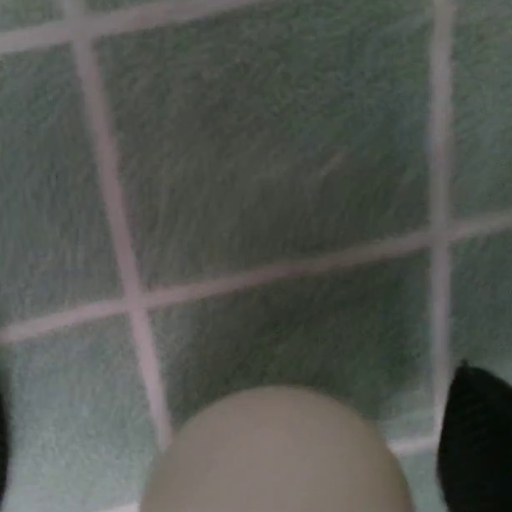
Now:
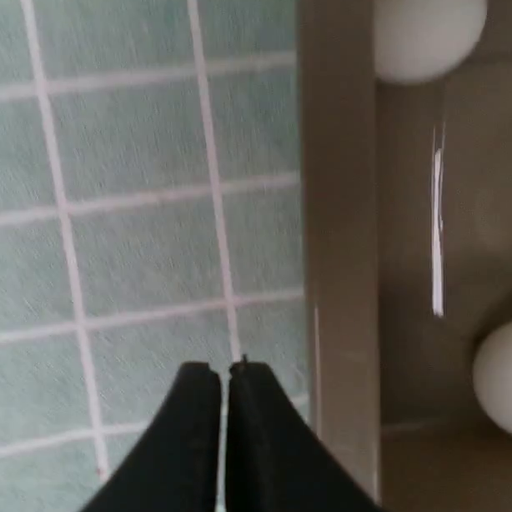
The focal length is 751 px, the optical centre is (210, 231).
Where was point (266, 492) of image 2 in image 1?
on the gripper
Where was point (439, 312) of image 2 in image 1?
out of view
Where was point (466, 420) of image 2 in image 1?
out of view
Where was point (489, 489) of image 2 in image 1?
out of view
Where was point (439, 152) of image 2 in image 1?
out of view
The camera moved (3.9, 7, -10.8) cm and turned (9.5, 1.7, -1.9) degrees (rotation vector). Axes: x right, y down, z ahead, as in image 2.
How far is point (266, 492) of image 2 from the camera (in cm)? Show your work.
In image 1: it moves with the camera, so can't triangulate
Estimated depth ≈ 8.0 cm
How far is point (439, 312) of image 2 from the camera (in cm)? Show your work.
In image 1: out of view, so can't triangulate
Estimated depth ≈ 24.5 cm
